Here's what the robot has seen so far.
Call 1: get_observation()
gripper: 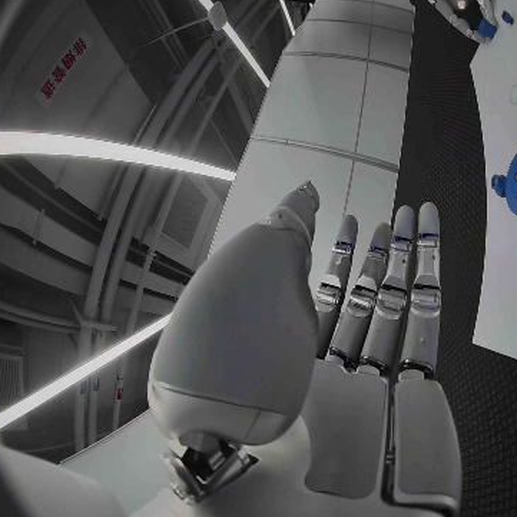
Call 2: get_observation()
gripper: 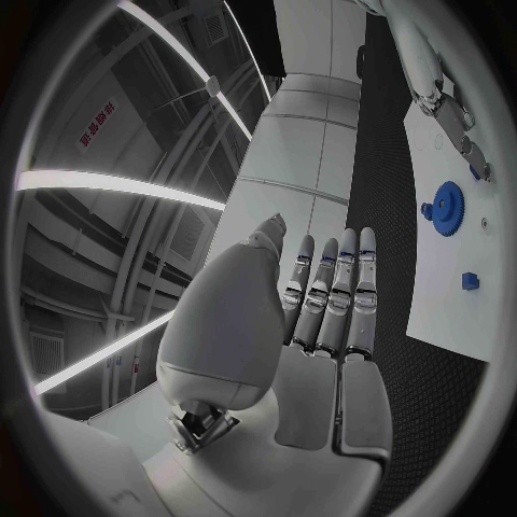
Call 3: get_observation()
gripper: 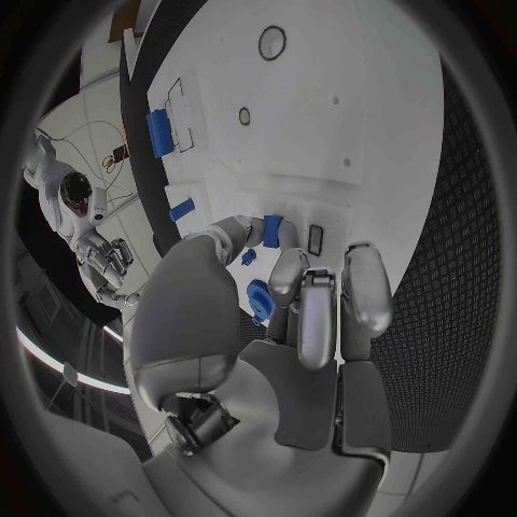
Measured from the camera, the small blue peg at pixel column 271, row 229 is twelve centimetres away.
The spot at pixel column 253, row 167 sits twelve centimetres from the camera.
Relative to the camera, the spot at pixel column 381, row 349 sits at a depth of twelve centimetres.
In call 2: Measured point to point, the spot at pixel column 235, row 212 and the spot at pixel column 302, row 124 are one hundred thirteen centimetres apart.
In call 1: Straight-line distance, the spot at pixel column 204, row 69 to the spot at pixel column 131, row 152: one hundred sixty-two centimetres.
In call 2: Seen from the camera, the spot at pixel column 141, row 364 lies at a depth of one hundred eighty-nine centimetres.
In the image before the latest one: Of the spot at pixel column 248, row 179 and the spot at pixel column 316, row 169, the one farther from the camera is the spot at pixel column 248, row 179.
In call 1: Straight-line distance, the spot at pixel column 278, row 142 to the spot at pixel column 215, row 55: one hundred eighty-two centimetres.
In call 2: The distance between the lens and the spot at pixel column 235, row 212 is one hundred thirty-one centimetres.
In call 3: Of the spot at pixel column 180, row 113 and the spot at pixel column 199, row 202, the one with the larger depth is the spot at pixel column 199, row 202.
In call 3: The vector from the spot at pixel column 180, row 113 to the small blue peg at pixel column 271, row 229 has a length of sixteen centimetres.
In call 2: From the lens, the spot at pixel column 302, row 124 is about one hundred thirty-four centimetres away.
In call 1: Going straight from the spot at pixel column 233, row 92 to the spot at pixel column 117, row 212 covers two hundred twenty-eight centimetres.
